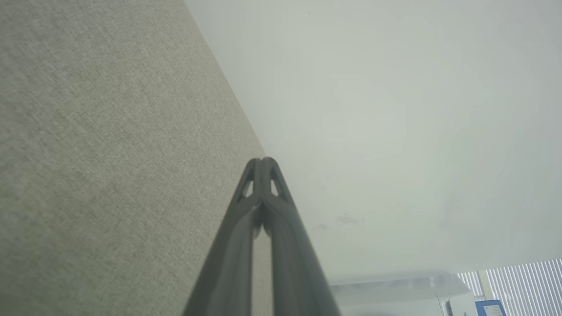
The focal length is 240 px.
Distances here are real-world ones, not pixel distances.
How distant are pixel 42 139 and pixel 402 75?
2.145 feet

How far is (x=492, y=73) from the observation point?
1.877 feet

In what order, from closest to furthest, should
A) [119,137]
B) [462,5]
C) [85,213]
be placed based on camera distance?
[85,213], [119,137], [462,5]

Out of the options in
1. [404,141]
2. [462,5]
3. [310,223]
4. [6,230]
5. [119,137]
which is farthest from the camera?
[310,223]

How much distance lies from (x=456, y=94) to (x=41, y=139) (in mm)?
774

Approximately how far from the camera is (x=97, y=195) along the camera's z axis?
0.14m

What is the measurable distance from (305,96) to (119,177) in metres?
0.52

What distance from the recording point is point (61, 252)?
0.12 meters

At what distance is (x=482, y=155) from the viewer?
2.402ft

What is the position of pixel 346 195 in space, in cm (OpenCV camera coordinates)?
(22.4, 12.6, 83.7)

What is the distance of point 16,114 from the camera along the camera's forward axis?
11.2cm

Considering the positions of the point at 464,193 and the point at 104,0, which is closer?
the point at 104,0

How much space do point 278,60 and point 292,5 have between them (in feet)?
0.39

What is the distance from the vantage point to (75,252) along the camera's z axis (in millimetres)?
128

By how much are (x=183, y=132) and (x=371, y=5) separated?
478 millimetres

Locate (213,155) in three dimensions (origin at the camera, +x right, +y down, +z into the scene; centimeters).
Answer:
(-8.0, -0.4, 28.2)

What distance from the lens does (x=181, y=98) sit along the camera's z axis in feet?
0.82

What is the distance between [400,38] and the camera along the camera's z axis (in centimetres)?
52.6

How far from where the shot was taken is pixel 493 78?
0.58 metres

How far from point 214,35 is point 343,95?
34.5cm

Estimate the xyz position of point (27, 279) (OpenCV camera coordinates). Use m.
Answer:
(-0.123, 0.059, 0.106)

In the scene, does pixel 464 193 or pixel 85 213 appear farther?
pixel 464 193
